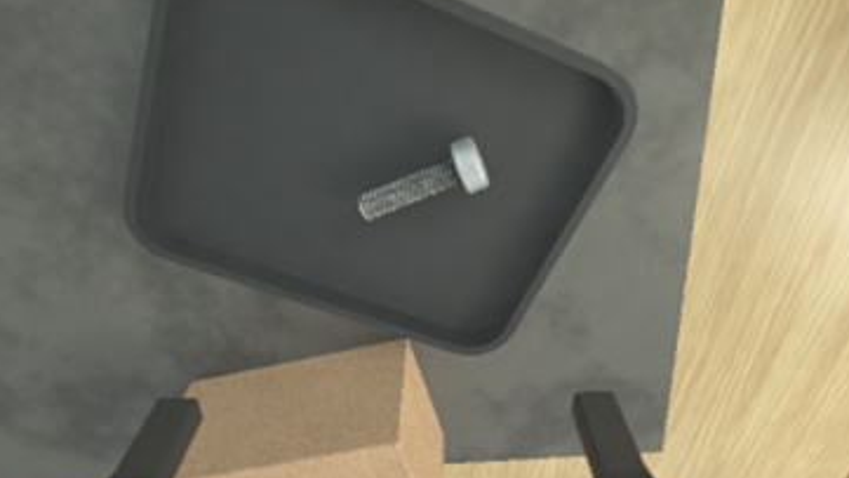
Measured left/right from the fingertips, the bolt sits 0.01 metres right.
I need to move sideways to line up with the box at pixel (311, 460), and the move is 0.04 metres left.
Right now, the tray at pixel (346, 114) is 0.14 metres from the gripper tips.
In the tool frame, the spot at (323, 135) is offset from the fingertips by 0.04 metres left, 0.02 metres up and 0.13 metres forward.
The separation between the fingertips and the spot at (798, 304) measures 0.25 metres.
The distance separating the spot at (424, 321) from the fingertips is 0.15 metres.
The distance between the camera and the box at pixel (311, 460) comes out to 0.22 metres.
